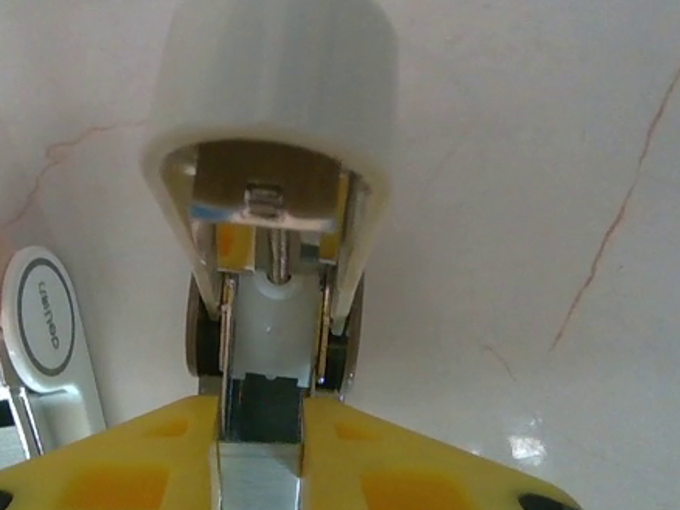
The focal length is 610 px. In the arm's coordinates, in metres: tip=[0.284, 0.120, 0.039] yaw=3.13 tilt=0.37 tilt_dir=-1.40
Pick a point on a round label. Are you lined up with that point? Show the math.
Round label: pixel (45, 307)
Where the gripper would land: (263, 428)
Error right in the picture ≈ -0.039 m
Error up in the picture ≈ 0.015 m
Picture right, in the arm's axes = (cos(yaw), sin(yaw)) = (cos(3.13), sin(3.13)) = (-1.000, 0.012)
Picture up, in the arm's axes = (-sin(yaw), cos(yaw)) = (-0.012, -1.000)
Move = error right × picture right + error up × picture up = -0.039 × (-1.000, 0.012) + 0.015 × (-0.012, -1.000) = (0.039, -0.015) m
Target = tip + move = (0.284, 0.120) + (0.039, -0.015) = (0.323, 0.105) m
Distance to move = √(0.039² + (-0.015)²) = 0.042 m
Lined up (within 0.02 m)? 0.042 ≥ 0.02, so no
